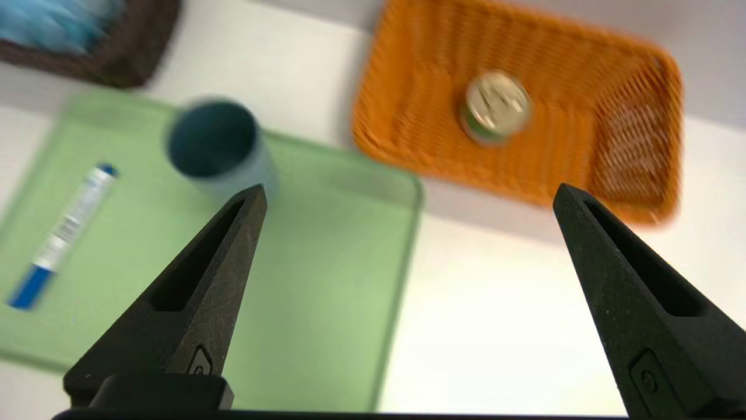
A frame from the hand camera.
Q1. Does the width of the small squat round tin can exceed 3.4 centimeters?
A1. Yes

